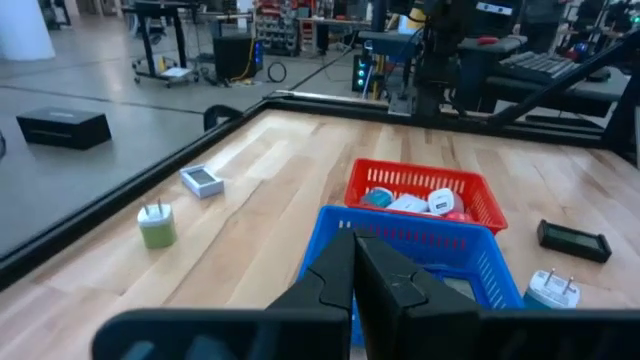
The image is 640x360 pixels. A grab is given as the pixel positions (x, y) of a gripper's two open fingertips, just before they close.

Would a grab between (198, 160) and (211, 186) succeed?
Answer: No

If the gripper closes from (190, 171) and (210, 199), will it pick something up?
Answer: Yes

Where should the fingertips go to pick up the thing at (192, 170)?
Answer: [[166, 188], [233, 180]]

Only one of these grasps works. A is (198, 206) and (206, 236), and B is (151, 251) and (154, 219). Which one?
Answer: B

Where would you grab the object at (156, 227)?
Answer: [[131, 241], [186, 226]]

